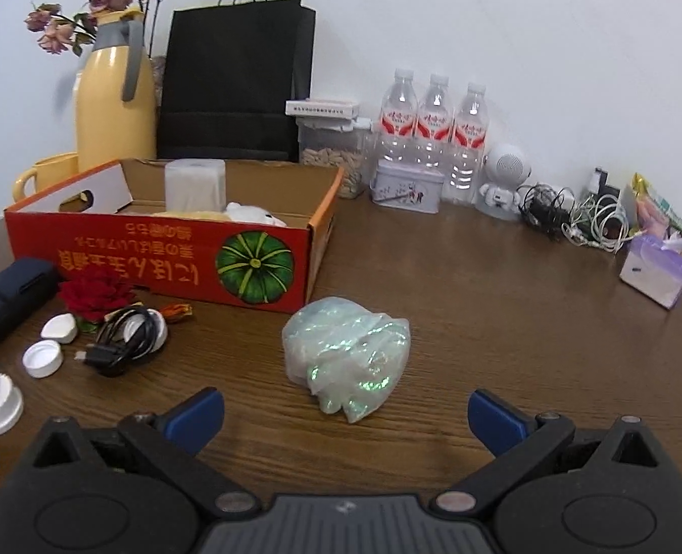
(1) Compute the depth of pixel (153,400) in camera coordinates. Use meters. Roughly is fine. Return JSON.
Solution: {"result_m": 0.19}
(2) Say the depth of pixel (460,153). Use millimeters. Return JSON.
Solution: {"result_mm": 592}
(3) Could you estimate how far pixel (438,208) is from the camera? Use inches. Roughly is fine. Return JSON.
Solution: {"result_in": 24}
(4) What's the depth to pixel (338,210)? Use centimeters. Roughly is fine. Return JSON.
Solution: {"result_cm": 52}
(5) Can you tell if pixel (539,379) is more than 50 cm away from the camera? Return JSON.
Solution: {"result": false}
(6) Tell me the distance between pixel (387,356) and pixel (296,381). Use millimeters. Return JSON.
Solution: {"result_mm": 62}
